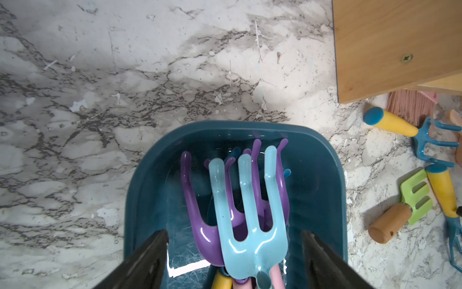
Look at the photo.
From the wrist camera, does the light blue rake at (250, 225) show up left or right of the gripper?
right
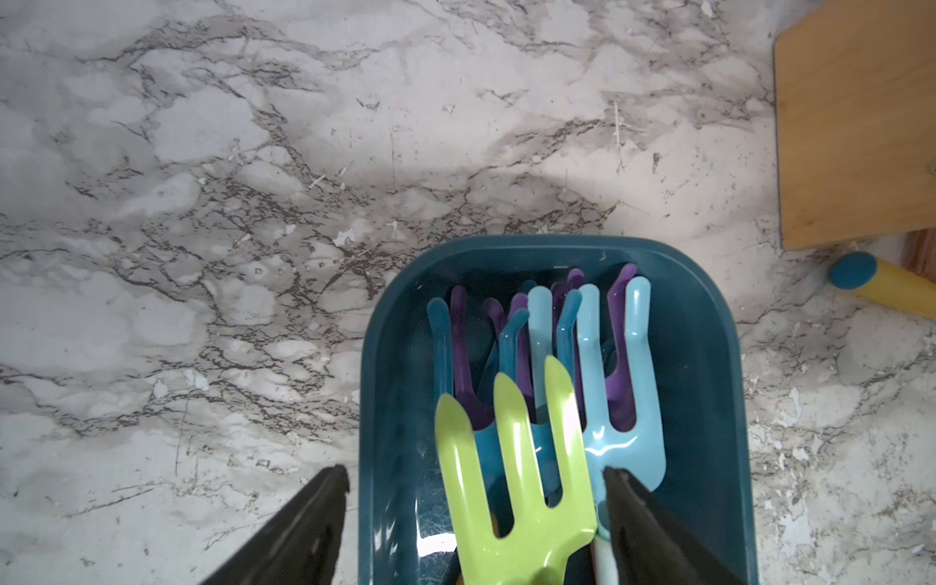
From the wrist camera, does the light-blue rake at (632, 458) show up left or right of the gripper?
right
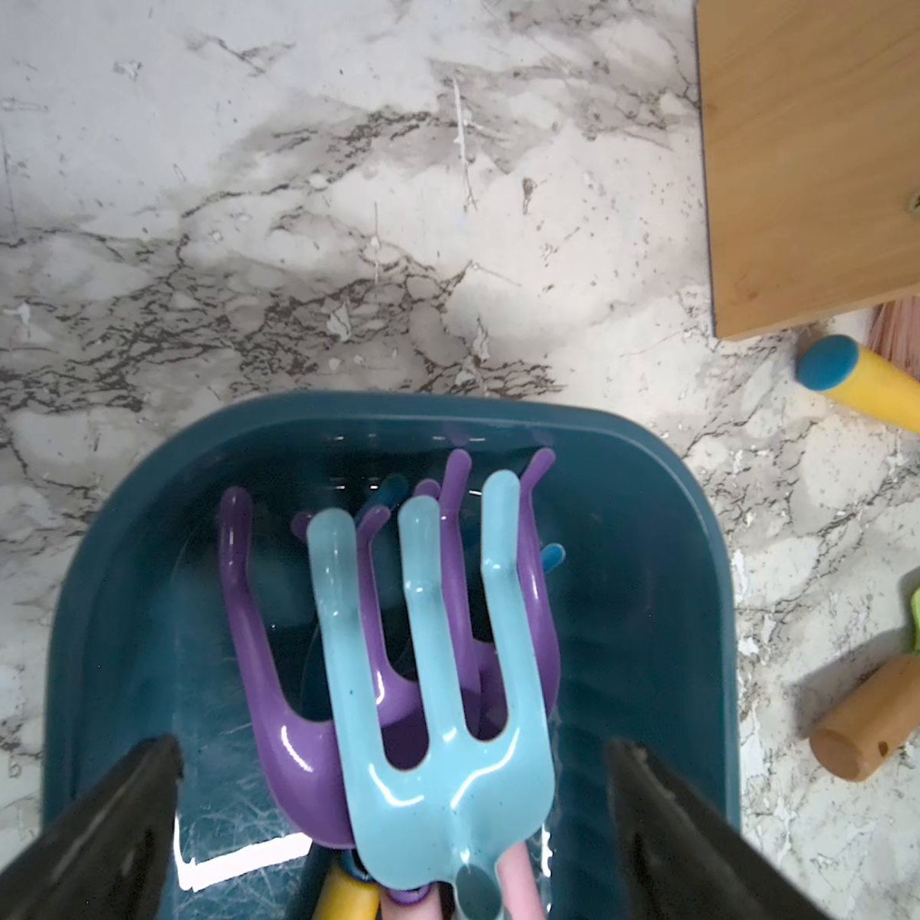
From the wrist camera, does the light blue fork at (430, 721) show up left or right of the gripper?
right
